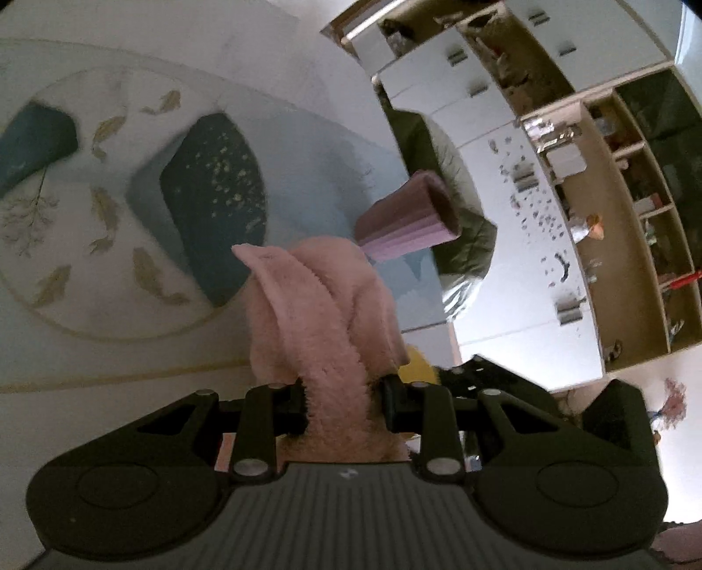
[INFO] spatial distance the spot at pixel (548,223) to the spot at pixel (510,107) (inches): 31.0
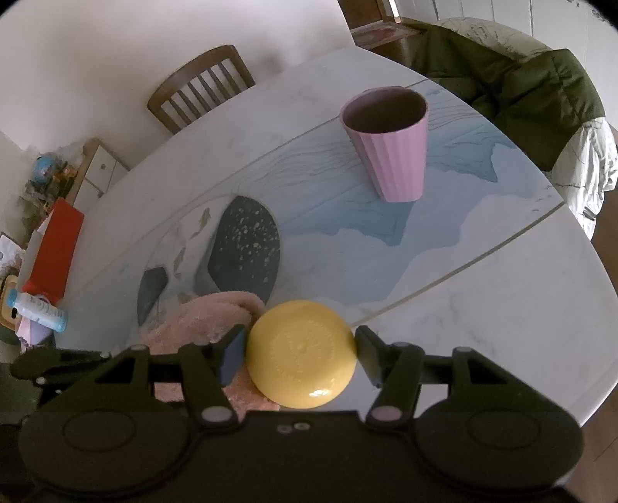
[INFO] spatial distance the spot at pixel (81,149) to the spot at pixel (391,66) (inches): 52.4
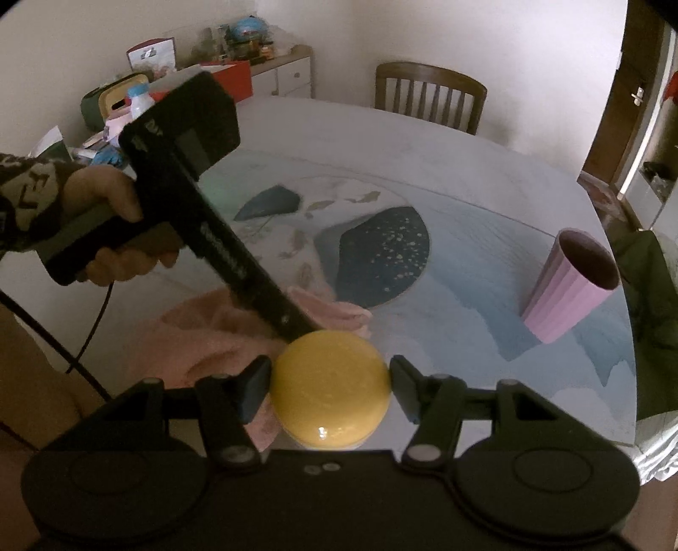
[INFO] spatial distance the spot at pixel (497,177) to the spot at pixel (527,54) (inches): 35.0
